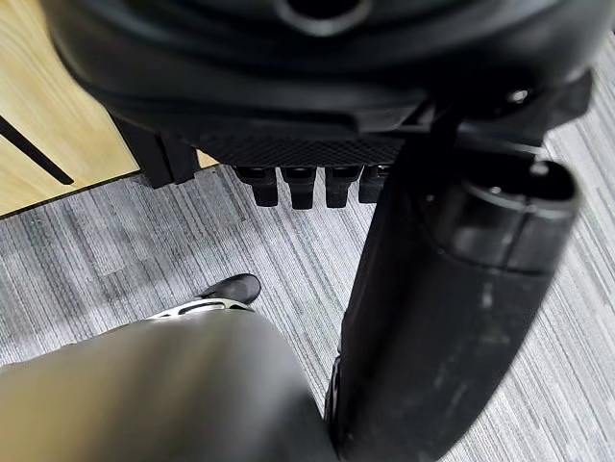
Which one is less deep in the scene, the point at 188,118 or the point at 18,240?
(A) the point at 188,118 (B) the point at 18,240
A
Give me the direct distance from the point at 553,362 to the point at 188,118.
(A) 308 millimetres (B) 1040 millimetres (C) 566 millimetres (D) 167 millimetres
B
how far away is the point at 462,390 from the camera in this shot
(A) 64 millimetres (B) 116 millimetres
A
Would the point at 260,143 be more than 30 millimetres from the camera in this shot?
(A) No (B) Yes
B
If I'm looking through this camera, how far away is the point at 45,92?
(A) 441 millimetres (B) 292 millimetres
B
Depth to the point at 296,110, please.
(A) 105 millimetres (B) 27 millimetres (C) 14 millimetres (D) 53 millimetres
D
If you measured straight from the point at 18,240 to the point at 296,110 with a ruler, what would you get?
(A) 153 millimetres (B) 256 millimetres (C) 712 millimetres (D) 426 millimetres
C
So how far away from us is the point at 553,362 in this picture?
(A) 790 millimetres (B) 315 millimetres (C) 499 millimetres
A
